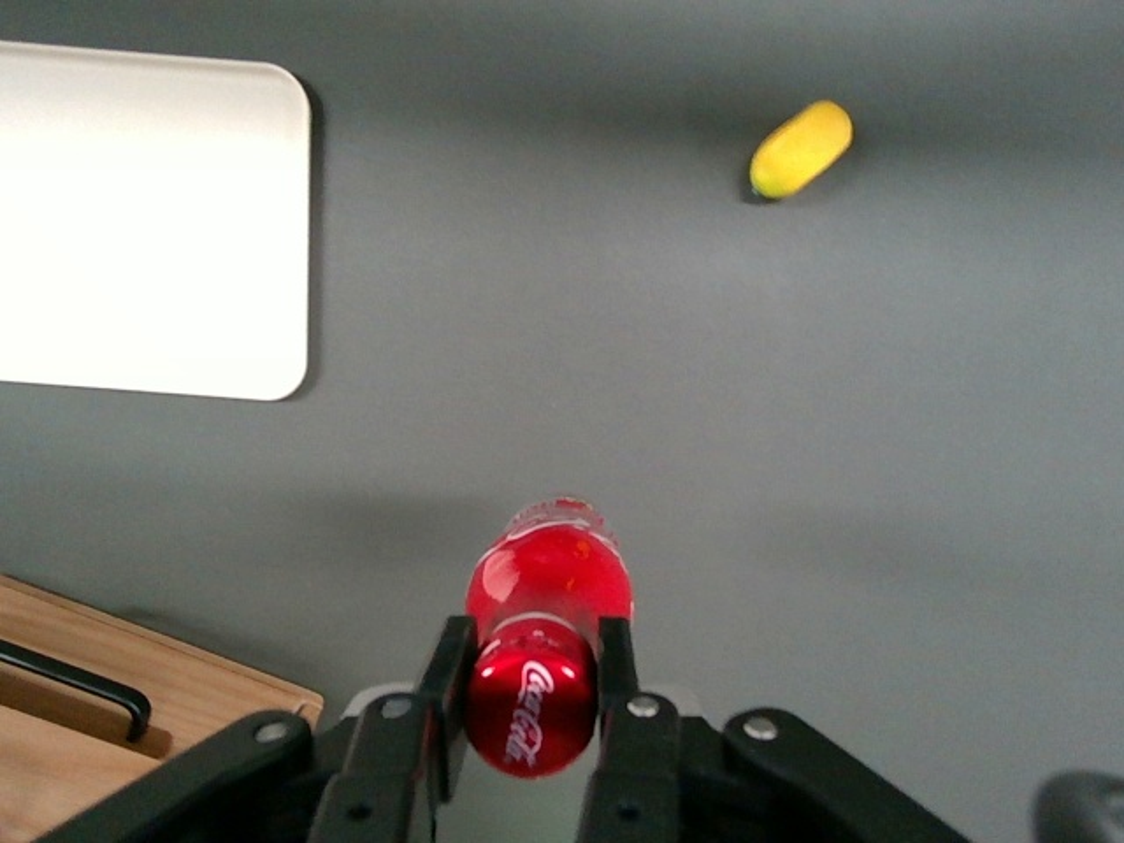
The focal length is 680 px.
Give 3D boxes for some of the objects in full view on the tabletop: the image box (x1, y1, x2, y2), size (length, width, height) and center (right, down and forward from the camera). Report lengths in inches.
1. yellow mango: [748, 100, 854, 200], [3.2, 1.8, 1.9], [7.1, -8.2, 20.6] in

